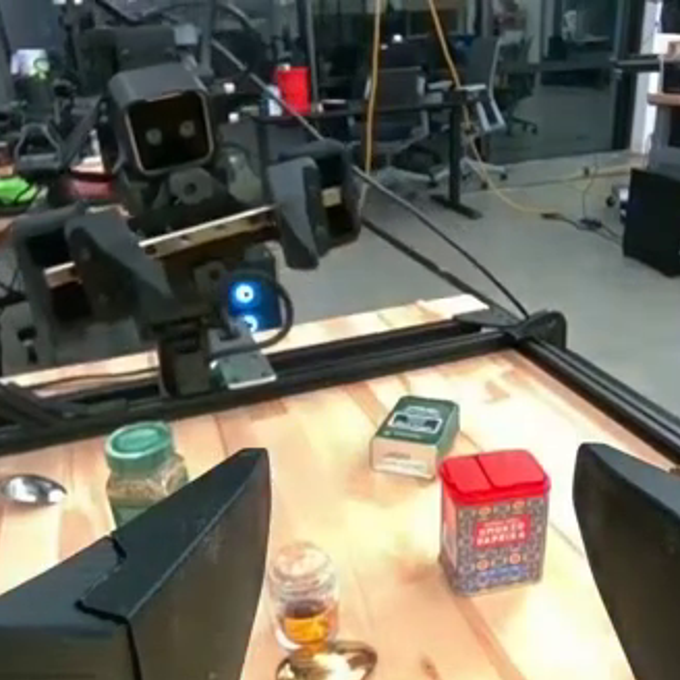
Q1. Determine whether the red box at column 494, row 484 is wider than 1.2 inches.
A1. Yes

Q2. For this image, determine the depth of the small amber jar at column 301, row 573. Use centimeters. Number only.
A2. 39

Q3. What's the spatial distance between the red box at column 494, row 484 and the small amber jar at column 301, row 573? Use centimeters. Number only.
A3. 13

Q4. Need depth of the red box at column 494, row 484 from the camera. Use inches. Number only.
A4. 17

